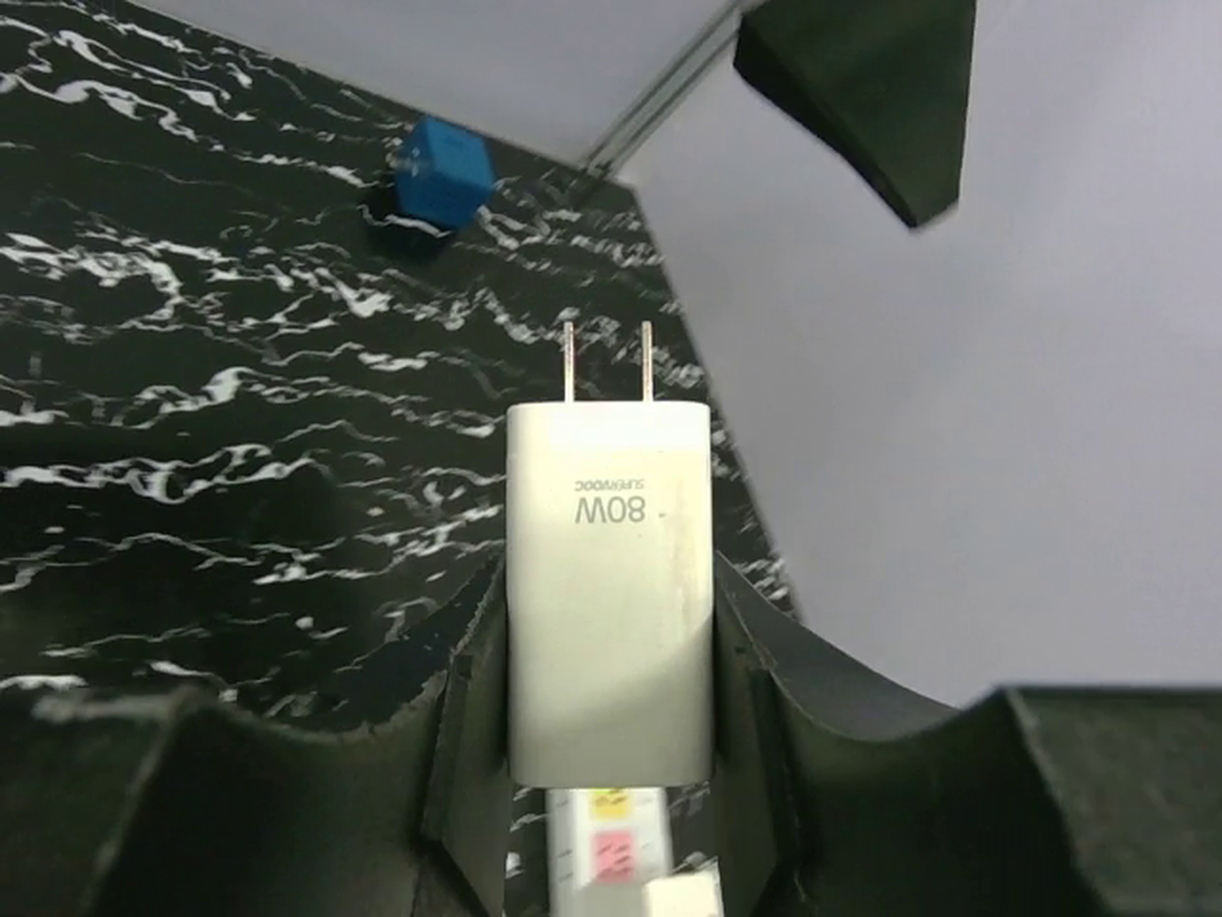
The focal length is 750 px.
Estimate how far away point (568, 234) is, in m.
0.794
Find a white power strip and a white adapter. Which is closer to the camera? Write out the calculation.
White power strip: at (608, 835), depth ≈ 47.7 cm
White adapter: at (608, 501), depth ≈ 10.9 cm
Depths: 10.9 < 47.7
Answer: white adapter
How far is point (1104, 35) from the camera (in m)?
0.576
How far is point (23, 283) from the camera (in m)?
0.412
